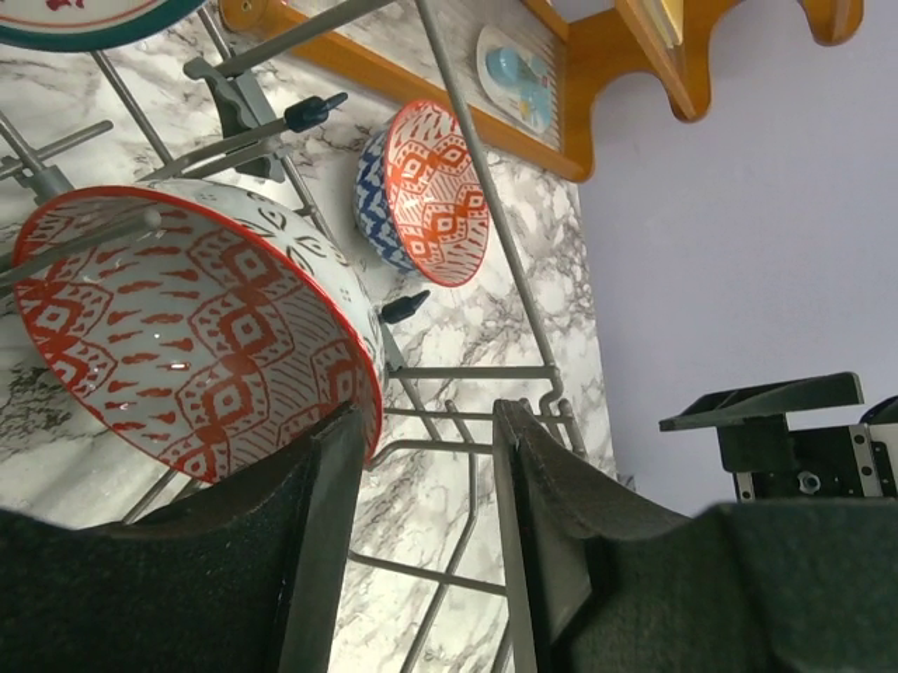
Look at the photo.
Question: I want a half-size crop that includes the part of the teal-rimmed plate located at (32, 24). Which half do I discard, right or left?
[a] right [b] left
Answer: [a]

Question: To push the rack located at (235, 91) off the farther of the photo's left and right edges, which side of it do I poke, right or left?
[a] left [b] right
Answer: [a]

